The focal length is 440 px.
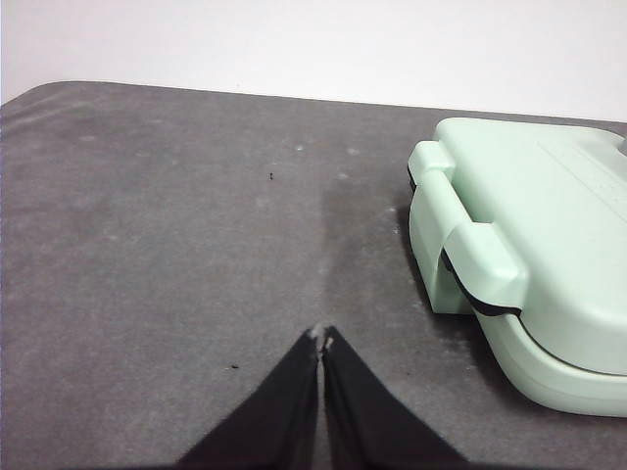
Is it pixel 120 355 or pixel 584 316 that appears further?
pixel 120 355

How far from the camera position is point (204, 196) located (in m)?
0.41

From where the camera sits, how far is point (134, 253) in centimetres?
33.6

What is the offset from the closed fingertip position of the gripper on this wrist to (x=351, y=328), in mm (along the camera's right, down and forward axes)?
(19, 31, 166)

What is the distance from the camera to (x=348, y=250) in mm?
362

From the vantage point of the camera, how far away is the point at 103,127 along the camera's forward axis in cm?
53.4

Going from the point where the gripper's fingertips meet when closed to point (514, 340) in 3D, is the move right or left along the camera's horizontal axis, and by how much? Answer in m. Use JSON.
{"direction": "right", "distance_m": 0.095}

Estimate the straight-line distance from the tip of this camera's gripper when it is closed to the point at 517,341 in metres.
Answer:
0.14

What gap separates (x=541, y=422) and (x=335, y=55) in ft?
1.85

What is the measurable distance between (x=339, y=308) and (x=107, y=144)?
346mm

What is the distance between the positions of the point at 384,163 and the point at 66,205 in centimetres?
32.2

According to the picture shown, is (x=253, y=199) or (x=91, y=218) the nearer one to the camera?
(x=91, y=218)

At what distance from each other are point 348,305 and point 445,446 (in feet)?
0.78

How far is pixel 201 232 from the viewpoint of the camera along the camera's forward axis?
14.38 inches

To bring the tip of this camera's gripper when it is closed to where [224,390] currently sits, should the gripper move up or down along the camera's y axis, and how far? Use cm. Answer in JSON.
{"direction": "down", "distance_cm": 5.5}

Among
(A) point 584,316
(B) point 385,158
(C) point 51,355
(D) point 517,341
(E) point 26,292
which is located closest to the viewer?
(A) point 584,316

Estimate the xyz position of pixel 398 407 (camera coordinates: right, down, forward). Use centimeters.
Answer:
(1.4, 3.1, 8.1)

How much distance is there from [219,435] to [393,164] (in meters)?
0.46

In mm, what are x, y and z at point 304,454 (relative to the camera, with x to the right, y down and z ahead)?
(-4, 47, 96)

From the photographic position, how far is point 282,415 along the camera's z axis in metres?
0.08

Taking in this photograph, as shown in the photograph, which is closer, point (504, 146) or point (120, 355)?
point (120, 355)

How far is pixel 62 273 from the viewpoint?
1.020 feet

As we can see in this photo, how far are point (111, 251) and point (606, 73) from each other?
0.74 m

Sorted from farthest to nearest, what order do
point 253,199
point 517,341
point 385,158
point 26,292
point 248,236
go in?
point 385,158
point 253,199
point 248,236
point 26,292
point 517,341

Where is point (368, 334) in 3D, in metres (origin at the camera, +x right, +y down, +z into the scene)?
(0.031, 0.064, 0.287)

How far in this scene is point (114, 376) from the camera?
0.805 feet

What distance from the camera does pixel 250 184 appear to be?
0.44 meters
